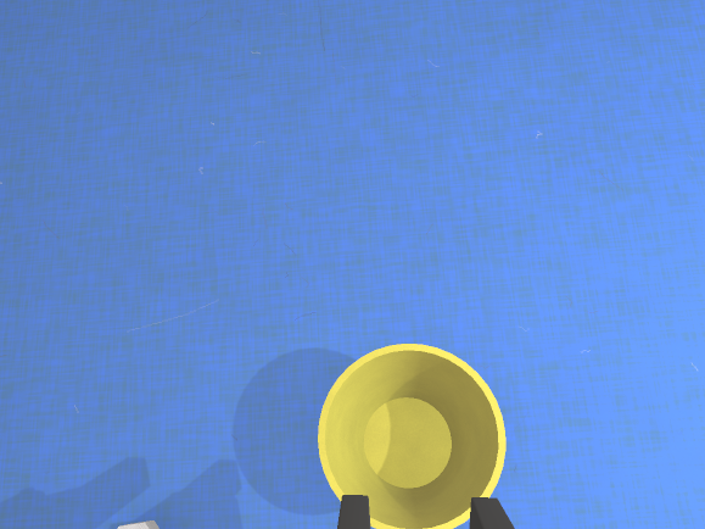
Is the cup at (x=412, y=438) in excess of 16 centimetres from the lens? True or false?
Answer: True.
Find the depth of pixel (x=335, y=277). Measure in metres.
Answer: 0.388 metres.
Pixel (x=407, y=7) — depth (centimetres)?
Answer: 44.2 centimetres.
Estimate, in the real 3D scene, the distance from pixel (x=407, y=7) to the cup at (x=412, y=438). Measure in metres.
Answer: 0.289 metres.
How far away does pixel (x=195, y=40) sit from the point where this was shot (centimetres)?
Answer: 44.6 centimetres.
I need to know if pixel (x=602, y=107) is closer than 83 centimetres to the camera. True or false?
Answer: True.
